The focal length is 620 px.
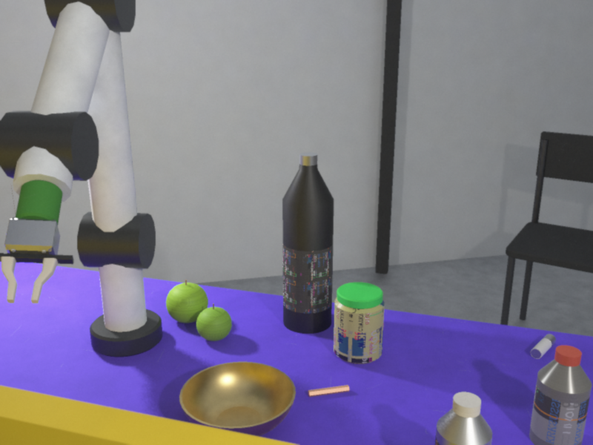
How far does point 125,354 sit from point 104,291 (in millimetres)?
107

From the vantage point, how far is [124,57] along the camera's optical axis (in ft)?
9.159

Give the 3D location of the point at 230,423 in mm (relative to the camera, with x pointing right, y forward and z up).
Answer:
(-89, 849, -274)

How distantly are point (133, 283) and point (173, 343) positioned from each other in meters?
0.130

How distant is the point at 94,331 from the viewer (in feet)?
3.390

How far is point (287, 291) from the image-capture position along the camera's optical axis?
1091 millimetres

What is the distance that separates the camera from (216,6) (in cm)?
281.4

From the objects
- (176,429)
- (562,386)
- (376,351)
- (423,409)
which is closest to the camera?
(176,429)

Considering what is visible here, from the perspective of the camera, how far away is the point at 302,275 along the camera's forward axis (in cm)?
106.3

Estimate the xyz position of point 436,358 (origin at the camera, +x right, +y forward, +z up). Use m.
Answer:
(0.228, 1.018, -0.222)

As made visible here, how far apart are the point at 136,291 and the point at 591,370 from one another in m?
0.738

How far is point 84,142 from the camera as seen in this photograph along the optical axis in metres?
0.824

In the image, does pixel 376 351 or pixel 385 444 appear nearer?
pixel 385 444

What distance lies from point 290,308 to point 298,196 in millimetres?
204

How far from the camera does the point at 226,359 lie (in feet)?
3.333

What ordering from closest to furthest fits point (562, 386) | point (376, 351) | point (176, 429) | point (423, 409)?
point (176, 429) → point (562, 386) → point (423, 409) → point (376, 351)

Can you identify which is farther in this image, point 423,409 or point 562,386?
point 423,409

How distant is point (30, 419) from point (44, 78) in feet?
2.153

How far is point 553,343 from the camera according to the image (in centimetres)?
104.7

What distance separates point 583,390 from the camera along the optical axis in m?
0.767

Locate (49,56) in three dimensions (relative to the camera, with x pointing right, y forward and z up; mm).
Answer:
(-331, 836, 222)

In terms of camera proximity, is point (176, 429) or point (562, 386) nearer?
point (176, 429)

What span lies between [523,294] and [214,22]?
184.8 centimetres
